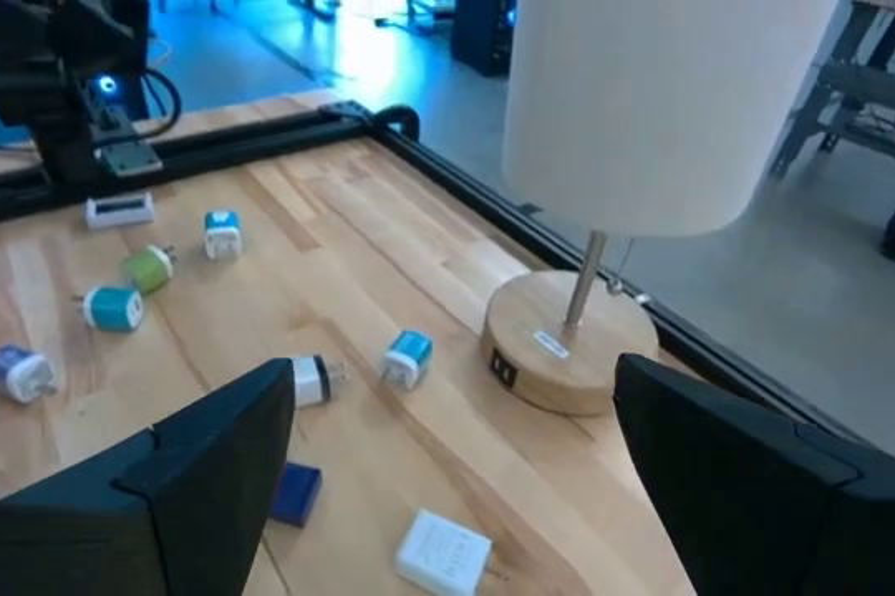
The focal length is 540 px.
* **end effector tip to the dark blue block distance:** 0.263 metres
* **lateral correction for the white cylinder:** right
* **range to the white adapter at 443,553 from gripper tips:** 0.233 metres
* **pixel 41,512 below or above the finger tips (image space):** below
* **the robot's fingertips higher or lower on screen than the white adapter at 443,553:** higher
